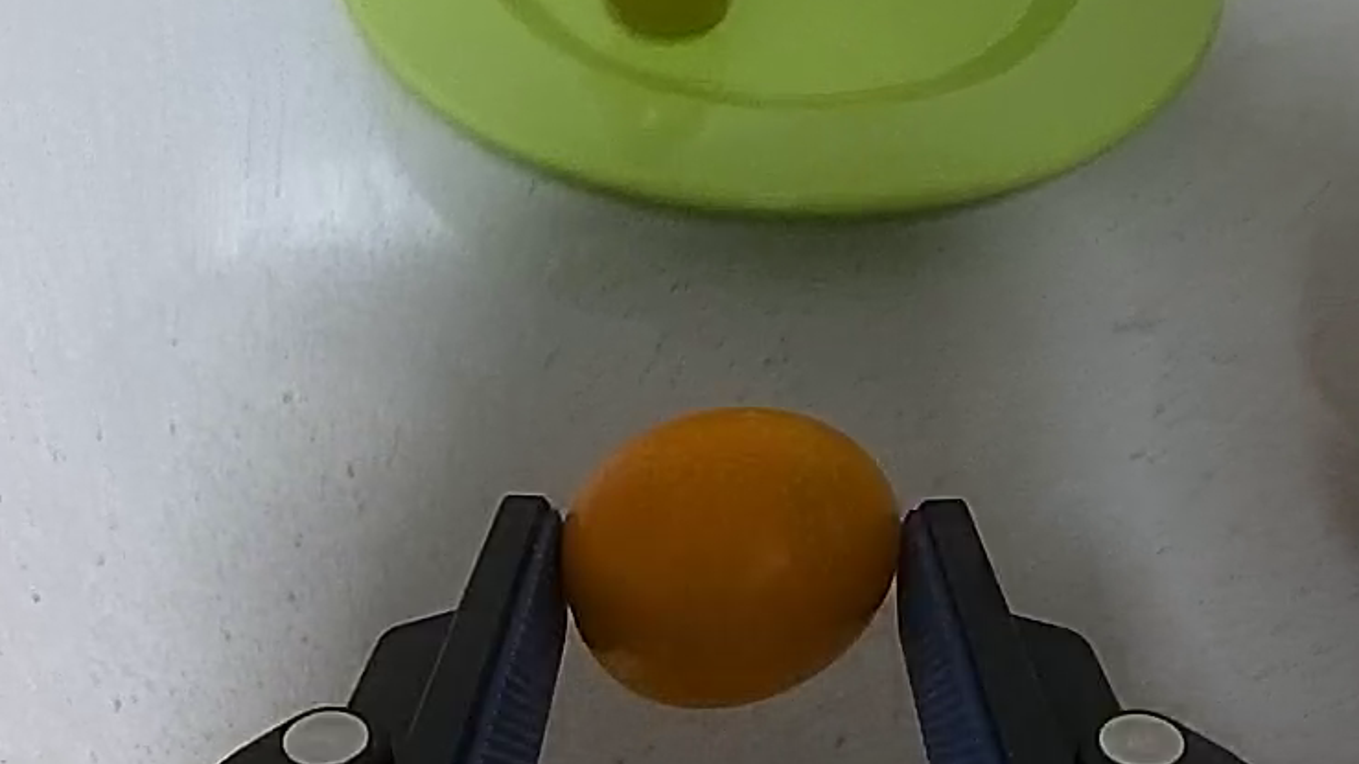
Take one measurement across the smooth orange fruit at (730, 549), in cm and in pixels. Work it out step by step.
True size ≈ 3.1 cm
Endpoints: (730, 407), (730, 707)
Size in the image = 707 − 407 = 300 px
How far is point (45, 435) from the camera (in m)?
0.19
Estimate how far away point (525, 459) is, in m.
0.19
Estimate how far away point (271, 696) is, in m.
0.16
